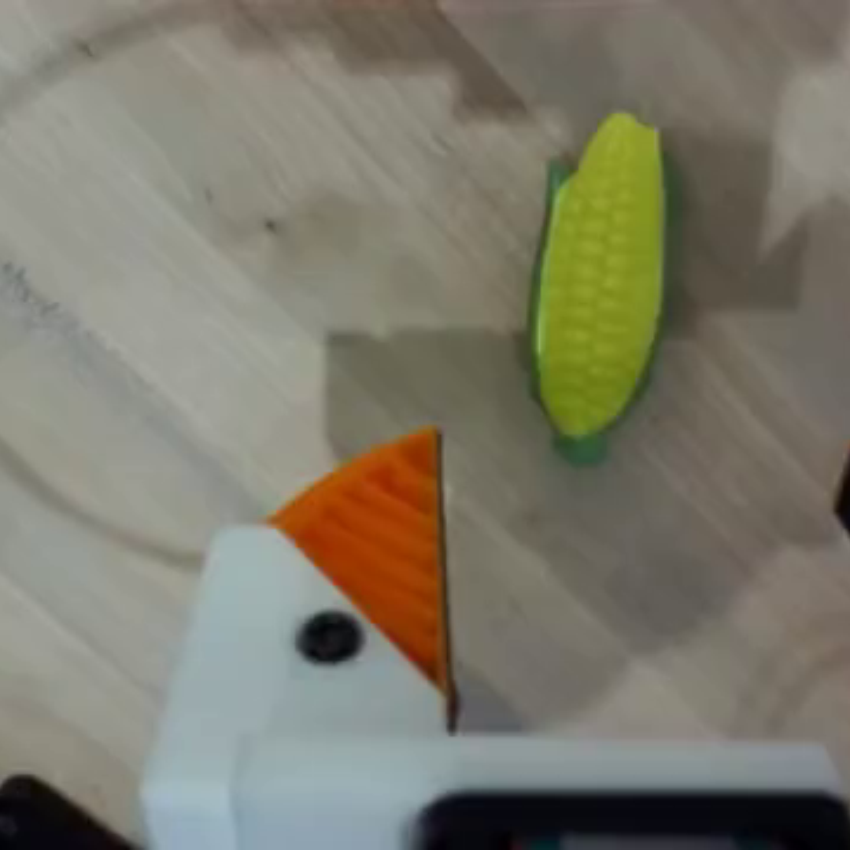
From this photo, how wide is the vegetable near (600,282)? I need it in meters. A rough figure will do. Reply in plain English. I'd estimate 0.04 metres.
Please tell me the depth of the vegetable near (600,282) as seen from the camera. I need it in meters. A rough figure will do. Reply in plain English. Maybe 0.23 metres.
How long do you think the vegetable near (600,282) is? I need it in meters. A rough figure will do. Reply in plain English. Best guess, 0.10 metres.
